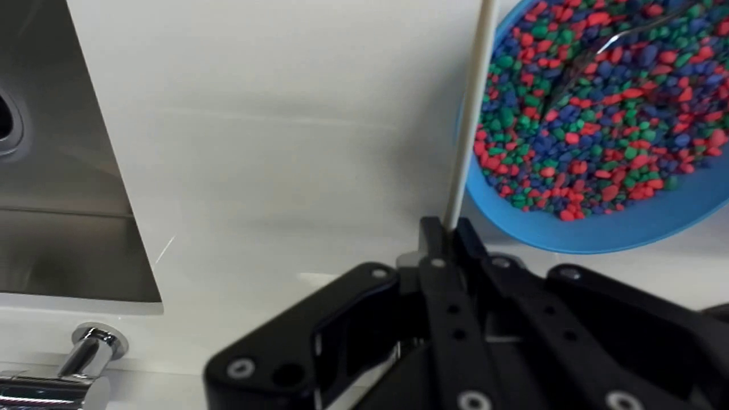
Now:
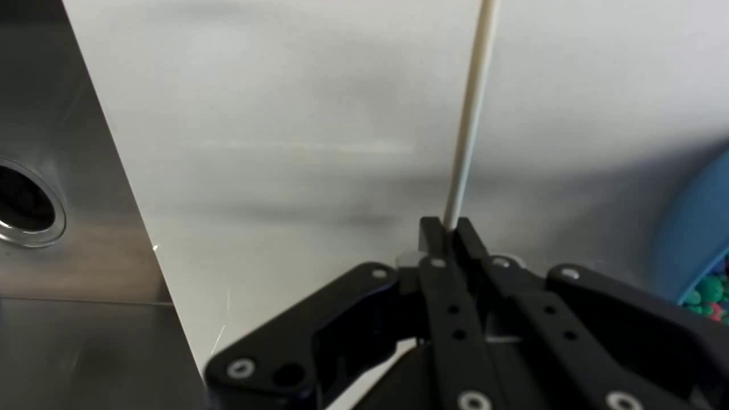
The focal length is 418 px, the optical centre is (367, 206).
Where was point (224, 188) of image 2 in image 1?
[156, 48]
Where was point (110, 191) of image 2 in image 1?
[66, 100]
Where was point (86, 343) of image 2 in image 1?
[40, 257]
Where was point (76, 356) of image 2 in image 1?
[30, 271]
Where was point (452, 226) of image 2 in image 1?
on the gripper
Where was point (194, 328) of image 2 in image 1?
[134, 186]
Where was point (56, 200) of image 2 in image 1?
[15, 108]
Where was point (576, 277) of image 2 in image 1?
on the gripper
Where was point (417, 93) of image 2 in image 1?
out of view
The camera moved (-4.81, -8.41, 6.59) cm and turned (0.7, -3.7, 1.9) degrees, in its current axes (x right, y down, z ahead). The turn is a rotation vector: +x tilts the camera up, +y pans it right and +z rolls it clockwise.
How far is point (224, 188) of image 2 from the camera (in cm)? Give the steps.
Same point in image 1: (156, 48)
Lens distortion: small
With the camera's turn undone = (156, 48) rotated by (-0.7, 3.7, -1.9) degrees = (185, 65)
Parallax in y = 65 - 188 = -123 px
Pixels from centre = 65 - 206 = -141 px
Depth = (focal length * move down - pixels from centre * move ahead) / parallax = (418 * (-8.41) - (-141) * 6.59) / (-123) = (-3515.38 - (-929.19)) / (-123) = -2586.19 / (-123) = 21.0 cm
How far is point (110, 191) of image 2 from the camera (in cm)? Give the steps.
Same point in image 1: (66, 100)
Lens distortion: small
With the camera's turn undone = (66, 100) rotated by (-0.7, 3.7, -1.9) degrees = (103, 119)
Parallax in y = 119 - 191 = -72 px
Pixels from centre = 119 - 206 = -87 px
Depth = (focal length * move down - pixels from centre * move ahead) / parallax = (418 * (-8.41) - (-87) * 6.59) / (-72) = (-3515.38 - (-573.33)) / (-72) = -2942.05 / (-72) = 40.9 cm
